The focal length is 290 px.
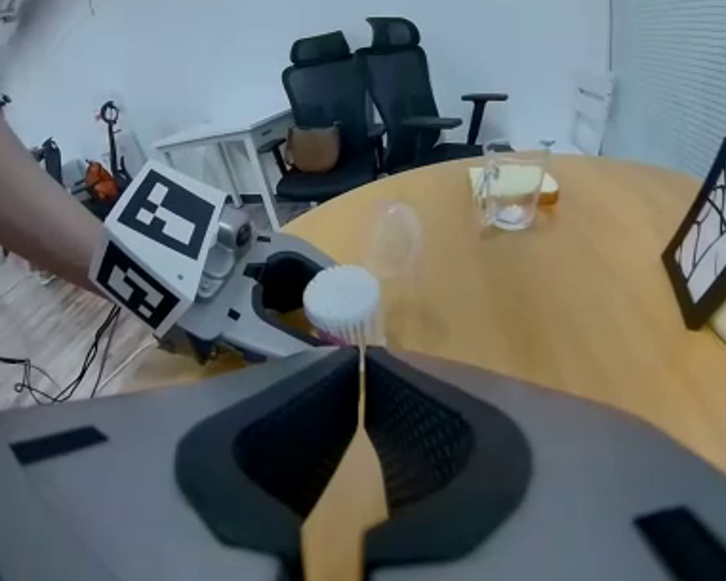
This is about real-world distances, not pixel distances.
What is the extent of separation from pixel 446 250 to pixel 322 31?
1714 mm

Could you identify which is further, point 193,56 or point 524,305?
point 193,56

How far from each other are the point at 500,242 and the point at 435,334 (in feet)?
0.515

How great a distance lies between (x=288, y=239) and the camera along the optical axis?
0.251m

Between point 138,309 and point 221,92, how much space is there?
87.63 inches

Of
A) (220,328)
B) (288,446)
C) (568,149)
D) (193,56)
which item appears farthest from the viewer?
(193,56)

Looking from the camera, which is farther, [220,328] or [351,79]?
[351,79]

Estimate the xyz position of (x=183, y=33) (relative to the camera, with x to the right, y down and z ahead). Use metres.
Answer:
(-1.374, -1.781, 1.352)

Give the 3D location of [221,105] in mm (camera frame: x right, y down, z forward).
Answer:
(-1077, -1308, 1704)

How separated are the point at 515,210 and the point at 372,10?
158.6 centimetres

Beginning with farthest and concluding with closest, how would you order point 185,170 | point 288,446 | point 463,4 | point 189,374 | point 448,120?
point 185,170
point 463,4
point 448,120
point 189,374
point 288,446

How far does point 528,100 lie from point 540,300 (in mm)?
1604

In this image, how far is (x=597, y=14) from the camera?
0.702 meters

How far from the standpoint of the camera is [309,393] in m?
0.083

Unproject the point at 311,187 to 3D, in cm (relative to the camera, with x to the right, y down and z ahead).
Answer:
(-25.4, -48.9, 131.5)

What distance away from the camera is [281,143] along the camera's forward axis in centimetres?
137.4

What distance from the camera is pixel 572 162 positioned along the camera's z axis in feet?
1.475

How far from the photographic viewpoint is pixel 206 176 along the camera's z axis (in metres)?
2.229

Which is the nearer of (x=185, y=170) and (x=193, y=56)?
(x=193, y=56)

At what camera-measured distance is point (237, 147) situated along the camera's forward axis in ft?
6.403

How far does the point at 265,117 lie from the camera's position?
1331 millimetres

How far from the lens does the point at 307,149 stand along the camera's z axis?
4.449 feet

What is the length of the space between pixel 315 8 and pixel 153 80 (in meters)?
1.626
